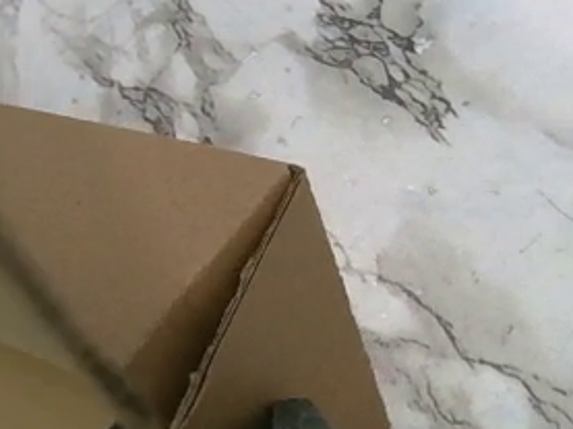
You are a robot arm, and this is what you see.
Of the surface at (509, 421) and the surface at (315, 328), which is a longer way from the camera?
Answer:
The surface at (509, 421)
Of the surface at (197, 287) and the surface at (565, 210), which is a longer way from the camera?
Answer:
The surface at (565, 210)
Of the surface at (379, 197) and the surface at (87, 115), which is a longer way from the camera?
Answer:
The surface at (87, 115)
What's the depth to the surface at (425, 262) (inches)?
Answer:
About 8.9 inches
